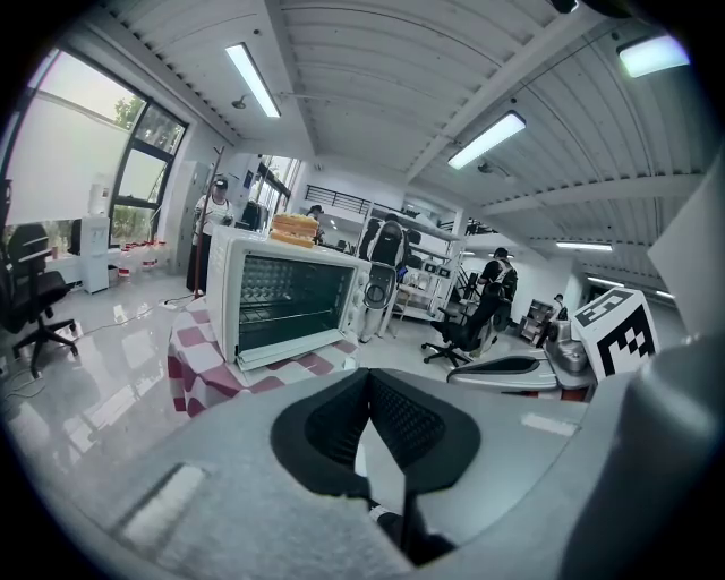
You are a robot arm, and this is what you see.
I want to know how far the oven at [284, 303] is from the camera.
61.7 centimeters
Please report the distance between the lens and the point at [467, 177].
243.4 centimeters
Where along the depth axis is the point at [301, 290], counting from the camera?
64.5 centimeters
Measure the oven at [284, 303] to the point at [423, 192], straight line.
358.9 centimeters
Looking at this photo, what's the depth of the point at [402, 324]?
296.4 centimeters
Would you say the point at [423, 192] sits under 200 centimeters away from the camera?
no
